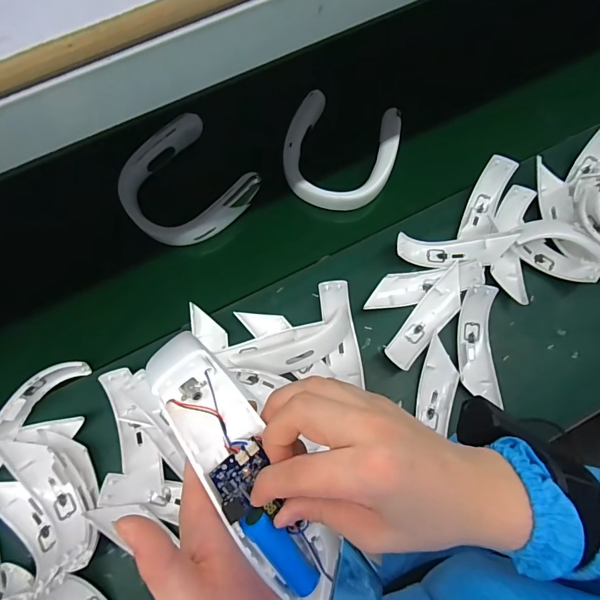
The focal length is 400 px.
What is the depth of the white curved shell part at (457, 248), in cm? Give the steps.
Edge pixels: (396, 245), (513, 245)
Real size ≈ 18.0 cm
Apparent size = 513 - 396 = 117 px
Depth = focal length · real size / apparent size = 400 · 18.0 / 117 = 61.5 cm
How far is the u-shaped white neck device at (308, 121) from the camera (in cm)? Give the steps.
Edge pixels: (322, 93), (299, 198)
Real size ≈ 18.3 cm
Apparent size = √((322 - 299)² + (198 - 93)²) = 107 px
Depth = focal length · real size / apparent size = 400 · 18.3 / 107 = 68.4 cm
